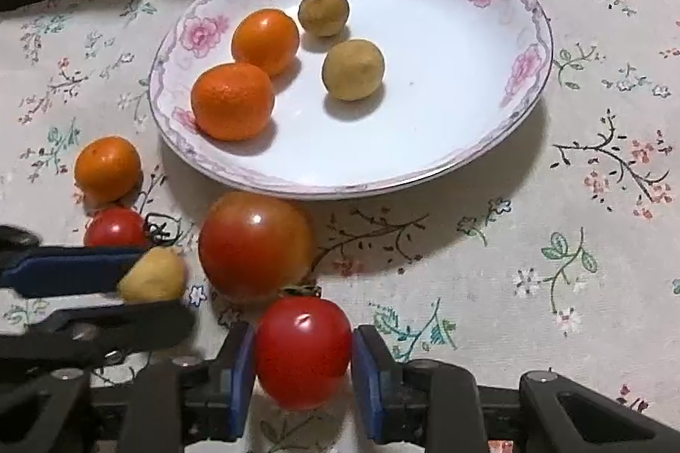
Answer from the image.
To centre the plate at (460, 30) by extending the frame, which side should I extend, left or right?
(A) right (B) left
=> A
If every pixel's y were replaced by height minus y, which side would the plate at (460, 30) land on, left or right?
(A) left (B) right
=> B
